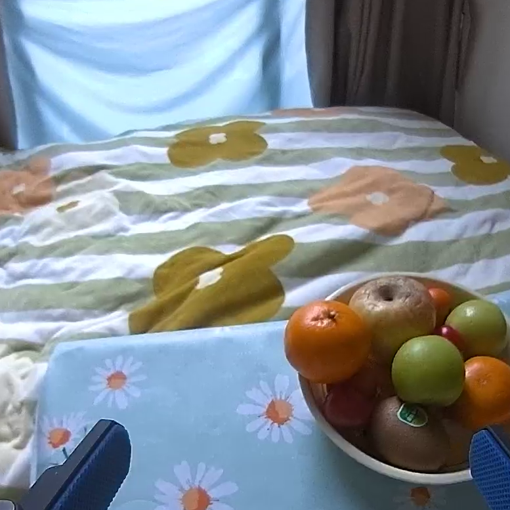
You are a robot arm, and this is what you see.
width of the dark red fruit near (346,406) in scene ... 3.3 cm
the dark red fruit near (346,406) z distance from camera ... 26.6 cm
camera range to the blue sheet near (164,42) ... 112.9 cm
